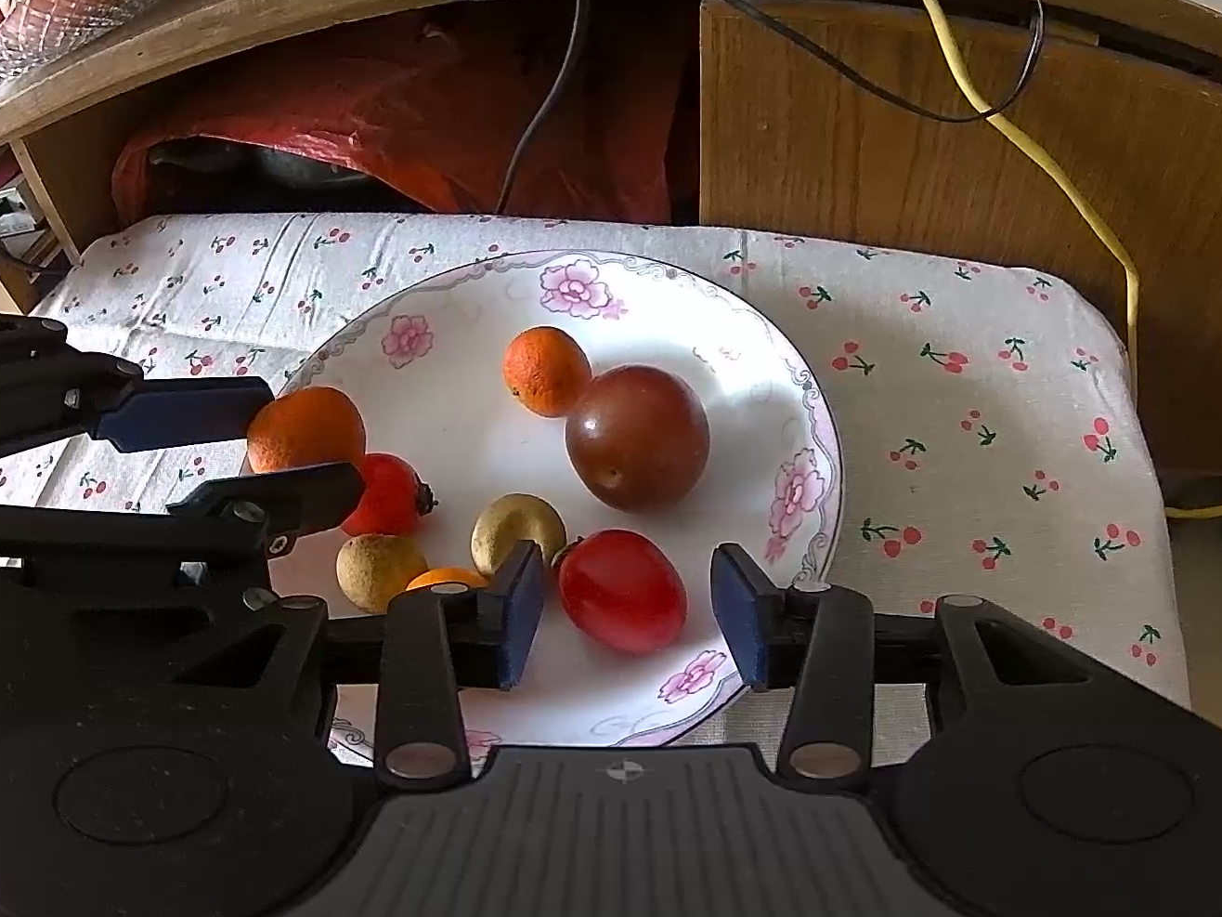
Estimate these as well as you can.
Input: Is the red tomato at (622, 594) narrower than 1.4cm or not? (yes/no)
Output: no
Input: Relative to the white flowered plate at (421, 362), tell me if the red tomato at (622, 594) is right or left in the image.
Output: right
Input: Is the red tomato at (622, 594) down or up from the white flowered plate at (421, 362) as it appears in the image?
Output: down
Input: width of the dark tomato at (637, 425) less than 7cm? (yes/no)
Output: yes
Input: Which horizontal direction in the frame leads the dark tomato at (637, 425) to the white flowered plate at (421, 362)?
Output: left
